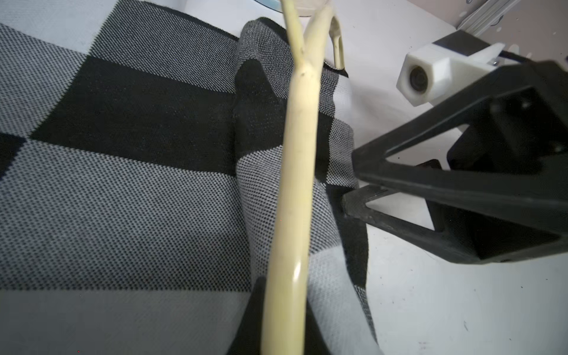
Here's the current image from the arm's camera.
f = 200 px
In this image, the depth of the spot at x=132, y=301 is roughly 4.2 inches.
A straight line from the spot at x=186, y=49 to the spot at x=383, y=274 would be 10.0 inches long.
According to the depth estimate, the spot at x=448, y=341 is 7.0 inches from the camera.
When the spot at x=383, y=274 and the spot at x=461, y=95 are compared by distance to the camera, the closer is the spot at x=461, y=95.
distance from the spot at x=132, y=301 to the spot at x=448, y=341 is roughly 9.9 inches
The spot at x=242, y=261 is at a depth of 5.2 inches.
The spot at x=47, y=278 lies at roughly 3.8 inches from the camera.
